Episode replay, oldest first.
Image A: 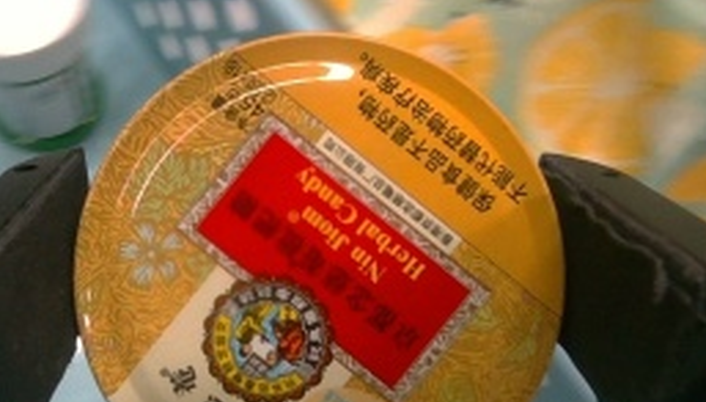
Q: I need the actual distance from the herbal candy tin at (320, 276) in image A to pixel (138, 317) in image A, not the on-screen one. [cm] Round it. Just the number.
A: 2
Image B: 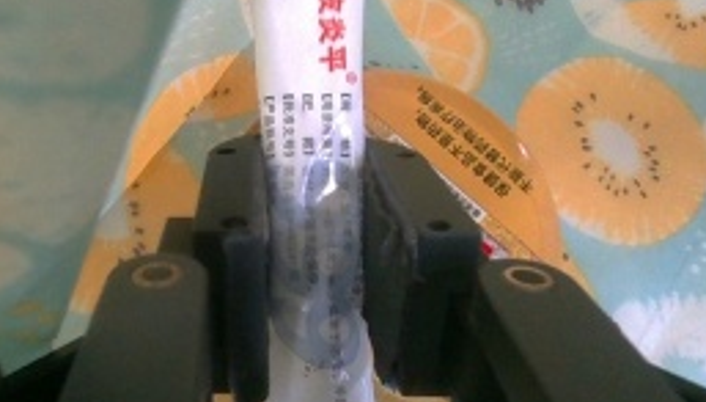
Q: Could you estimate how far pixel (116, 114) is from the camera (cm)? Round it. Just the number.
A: 14
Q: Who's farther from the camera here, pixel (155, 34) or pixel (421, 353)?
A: pixel (155, 34)
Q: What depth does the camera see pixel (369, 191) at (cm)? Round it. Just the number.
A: 10
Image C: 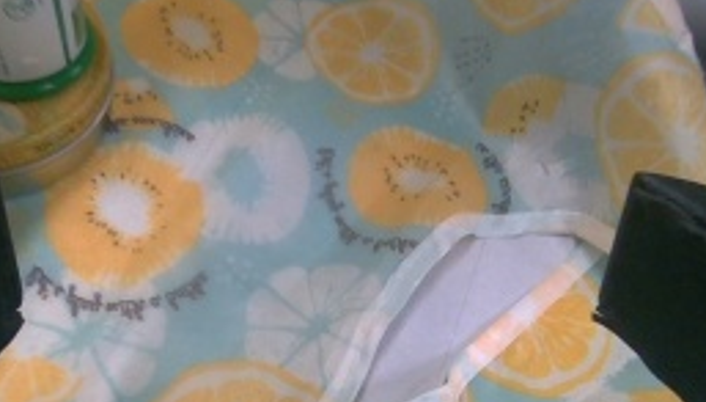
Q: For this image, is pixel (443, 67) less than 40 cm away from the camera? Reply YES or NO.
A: YES.
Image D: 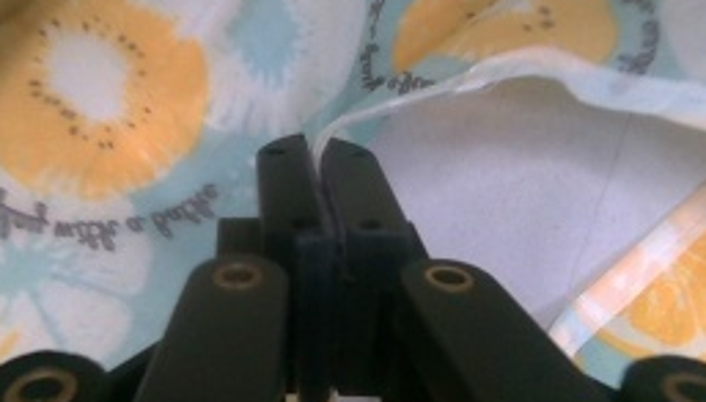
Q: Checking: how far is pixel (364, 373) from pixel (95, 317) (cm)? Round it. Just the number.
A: 5
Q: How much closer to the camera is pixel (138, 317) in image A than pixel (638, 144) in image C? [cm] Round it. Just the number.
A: 12
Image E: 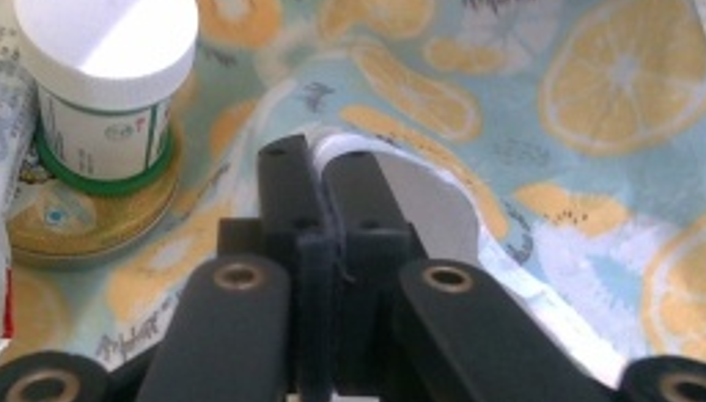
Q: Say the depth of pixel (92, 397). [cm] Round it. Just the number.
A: 6
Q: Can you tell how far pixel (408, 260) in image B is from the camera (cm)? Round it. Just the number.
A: 8
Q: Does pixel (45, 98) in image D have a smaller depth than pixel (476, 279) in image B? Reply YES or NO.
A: NO.
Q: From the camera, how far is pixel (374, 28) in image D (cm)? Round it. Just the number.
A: 13
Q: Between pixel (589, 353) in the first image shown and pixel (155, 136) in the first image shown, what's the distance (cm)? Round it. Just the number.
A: 6
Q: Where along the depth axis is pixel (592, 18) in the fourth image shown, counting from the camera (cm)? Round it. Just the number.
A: 15
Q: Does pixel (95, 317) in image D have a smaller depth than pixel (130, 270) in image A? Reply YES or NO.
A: NO.
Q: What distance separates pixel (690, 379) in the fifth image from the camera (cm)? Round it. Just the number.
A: 7
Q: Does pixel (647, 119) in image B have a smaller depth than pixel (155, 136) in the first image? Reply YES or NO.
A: NO.
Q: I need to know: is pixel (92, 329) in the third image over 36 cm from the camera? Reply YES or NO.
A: NO.
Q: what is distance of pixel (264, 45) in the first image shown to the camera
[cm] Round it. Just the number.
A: 8
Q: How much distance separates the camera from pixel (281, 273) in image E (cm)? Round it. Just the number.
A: 8
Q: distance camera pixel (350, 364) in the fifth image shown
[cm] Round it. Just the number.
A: 9
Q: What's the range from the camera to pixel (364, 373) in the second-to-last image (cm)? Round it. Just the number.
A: 8
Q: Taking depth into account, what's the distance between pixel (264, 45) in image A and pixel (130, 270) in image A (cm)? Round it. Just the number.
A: 3
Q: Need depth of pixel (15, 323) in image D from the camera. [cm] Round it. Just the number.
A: 9
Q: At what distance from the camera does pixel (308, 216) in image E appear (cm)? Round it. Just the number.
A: 9
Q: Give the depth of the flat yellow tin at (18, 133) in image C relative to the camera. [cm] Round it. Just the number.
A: 15
